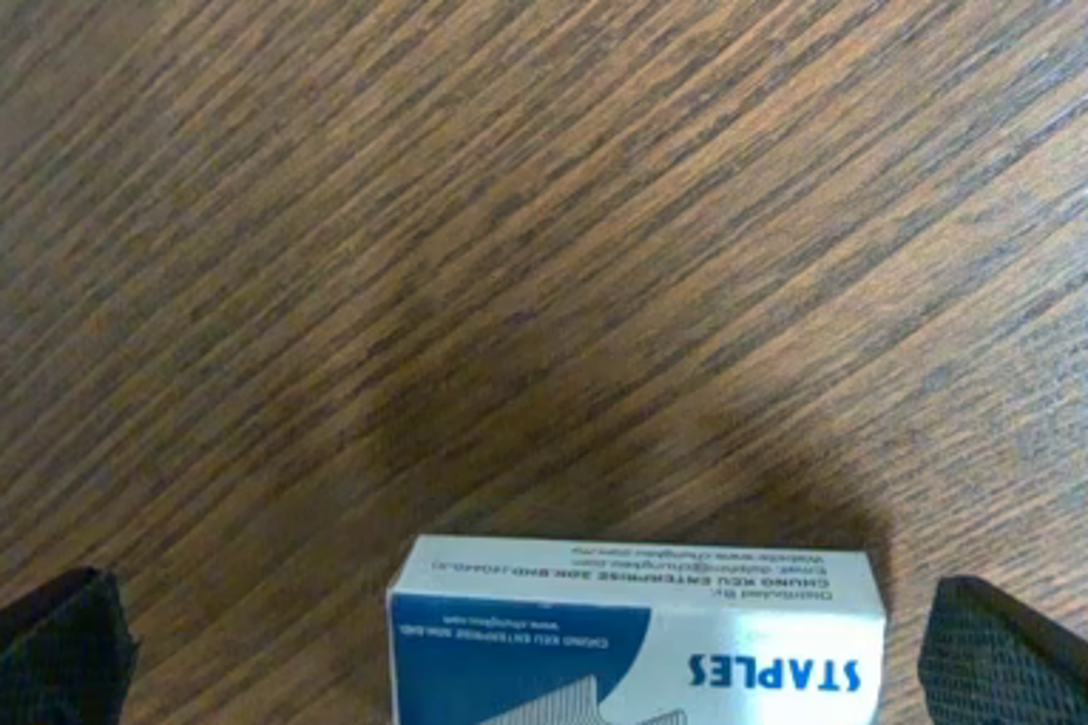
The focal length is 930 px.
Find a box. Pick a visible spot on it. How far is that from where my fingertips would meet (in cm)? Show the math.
Where the fingertips would meet: at (526, 615), depth ~ 9.5 cm
Box: at (609, 663), depth ~ 9.6 cm
Forward = object depth - fingertip depth = 9.6 - 9.5 = 0.1 cm
Right of the fingertips ~ 0.9 cm
Down from the fingertips ~ 0.5 cm
Distance = sqrt(forward**2 + right**2 + down**2) = sqrt(0.1**2 + 0.9**2 + 0.5**2) = 1.0 cm
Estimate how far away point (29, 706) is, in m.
0.077
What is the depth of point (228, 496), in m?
0.116
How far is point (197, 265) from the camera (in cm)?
10.9
